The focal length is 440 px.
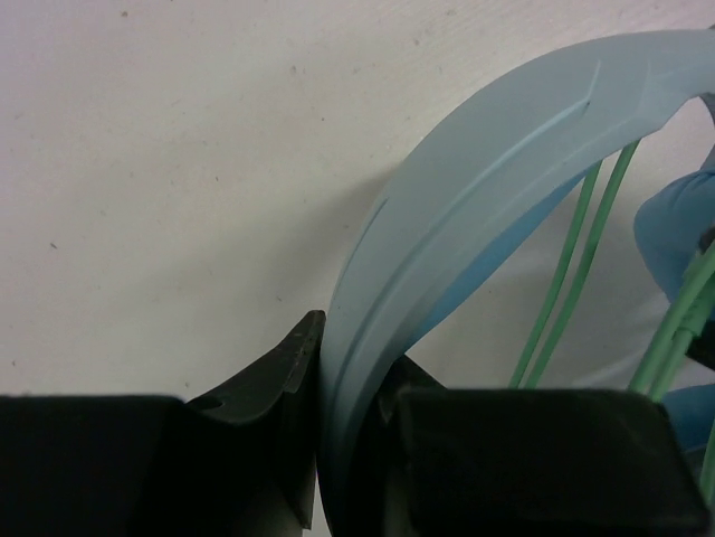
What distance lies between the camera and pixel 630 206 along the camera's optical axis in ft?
0.759

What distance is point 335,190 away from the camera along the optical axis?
24.7cm

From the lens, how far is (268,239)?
0.841 ft

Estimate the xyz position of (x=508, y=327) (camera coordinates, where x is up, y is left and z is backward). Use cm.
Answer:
(-3.0, -8.5, -25.1)

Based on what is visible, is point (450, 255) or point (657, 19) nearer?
point (450, 255)

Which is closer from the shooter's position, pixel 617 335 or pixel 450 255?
pixel 450 255

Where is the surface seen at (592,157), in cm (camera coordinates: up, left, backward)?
(2.0, -3.9, -7.2)

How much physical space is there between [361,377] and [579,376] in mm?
215

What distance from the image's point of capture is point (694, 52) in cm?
7.7

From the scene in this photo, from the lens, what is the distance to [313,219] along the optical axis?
9.90 inches

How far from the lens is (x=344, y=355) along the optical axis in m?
0.087

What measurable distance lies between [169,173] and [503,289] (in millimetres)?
205

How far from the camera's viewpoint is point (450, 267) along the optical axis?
0.076 metres

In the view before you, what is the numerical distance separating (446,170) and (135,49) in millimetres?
240

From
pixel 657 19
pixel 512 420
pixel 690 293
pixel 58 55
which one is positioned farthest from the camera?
pixel 58 55

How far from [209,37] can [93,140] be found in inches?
3.65

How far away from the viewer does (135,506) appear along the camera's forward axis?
0.031 metres
